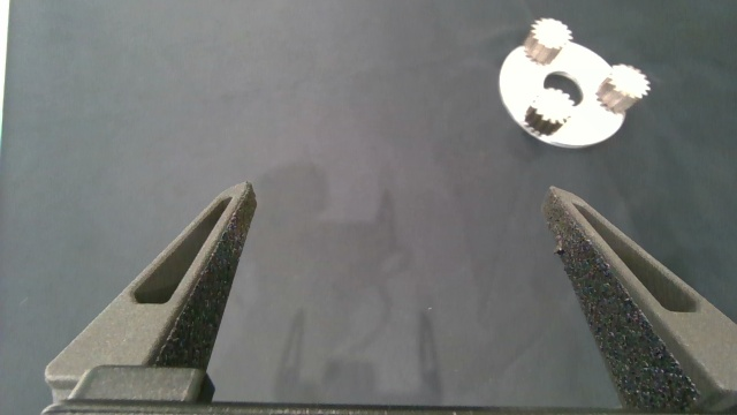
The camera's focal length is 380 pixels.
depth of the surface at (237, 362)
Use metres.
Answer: Approx. 0.292 metres
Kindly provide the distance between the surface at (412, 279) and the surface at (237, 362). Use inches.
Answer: Approx. 6.2 inches
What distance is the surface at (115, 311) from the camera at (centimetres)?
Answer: Approx. 7.3 centimetres
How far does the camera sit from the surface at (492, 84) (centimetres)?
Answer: Approx. 40.5 centimetres
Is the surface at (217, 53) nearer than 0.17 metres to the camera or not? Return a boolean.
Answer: False
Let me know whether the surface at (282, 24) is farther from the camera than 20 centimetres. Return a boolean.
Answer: True
